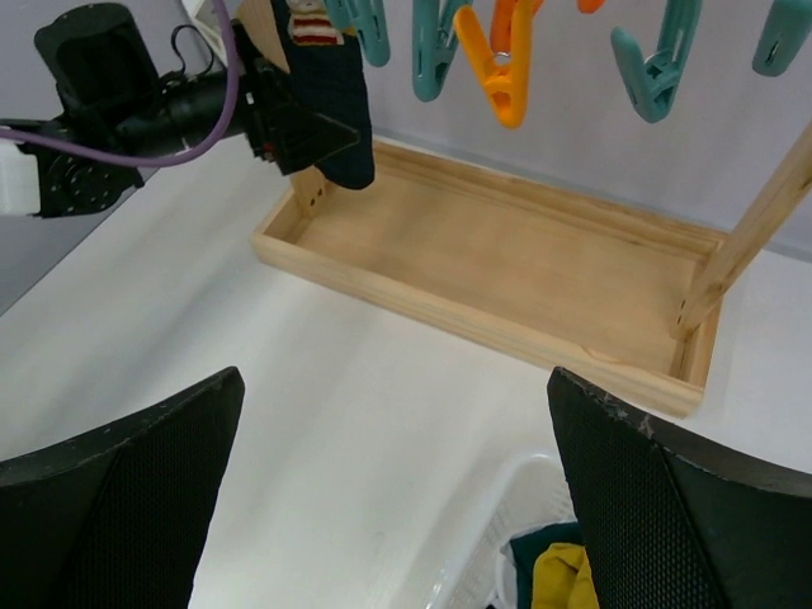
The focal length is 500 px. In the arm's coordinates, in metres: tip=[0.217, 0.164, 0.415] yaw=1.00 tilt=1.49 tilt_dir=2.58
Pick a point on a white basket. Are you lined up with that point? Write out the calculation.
White basket: at (528, 497)
Going straight down, the gripper lands at: (430, 571)
Offset right in the picture ≈ 0.090 m
Offset up in the picture ≈ 0.050 m
Picture right, in the arm's axes = (cos(yaw), sin(yaw)) = (cos(1.00), sin(1.00)) = (0.540, 0.841)
Picture up, in the arm's axes = (-sin(yaw), cos(yaw)) = (-0.841, 0.540)
Move = offset right × picture right + offset up × picture up = 0.090 × (0.540, 0.841) + 0.050 × (-0.841, 0.540) = (0.007, 0.103) m
Goal = tip + move = (0.217, 0.164) + (0.007, 0.103) = (0.224, 0.267) m
Distance to move = √(0.007² + 0.103²) = 0.103 m
Lined up (within 0.02 m)? 0.103 ≥ 0.02, so no
